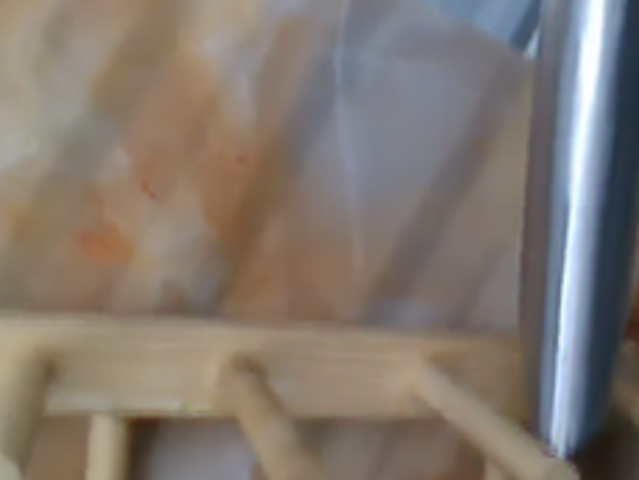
Q: Estimate the camera's range to the steel handle at (x=595, y=129). Tell me briefly.
A: 238mm or so.
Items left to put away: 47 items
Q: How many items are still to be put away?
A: 47 items
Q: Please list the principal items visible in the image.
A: Wooden rack with pegs, shiny metal object, marbled surface
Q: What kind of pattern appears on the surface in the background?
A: Marbled, with orange and grey patches
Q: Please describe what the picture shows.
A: The picture shows a close view of a light wooden rack with pegs and a shiny, silver-coloured metal object in front of a marbled surface.
Q: What is the depth value of the spot at (x=230, y=221)? Tell me briefly.
A: About 304mm.
Q: Please report the distance between the lens and the spot at (x=59, y=180). Tell me briefly.
A: Around 297mm.
